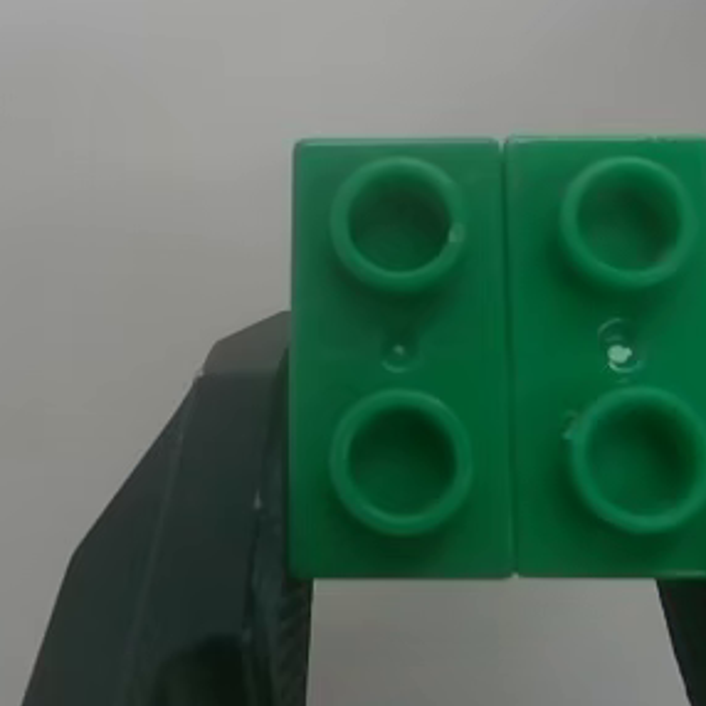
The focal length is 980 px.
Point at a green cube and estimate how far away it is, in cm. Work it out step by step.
Pixel: (401, 317)
Opposite edges: (401, 141), (401, 576)
Apparent size = 576 - 141 = 435 px
Real size ~ 3.3 cm
Distance from the camera = focal length * real size / apparent size = 980 * 3.3 / 435 = 7.4 cm
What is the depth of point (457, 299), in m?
0.074
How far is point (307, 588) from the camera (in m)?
0.080
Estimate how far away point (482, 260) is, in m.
0.075
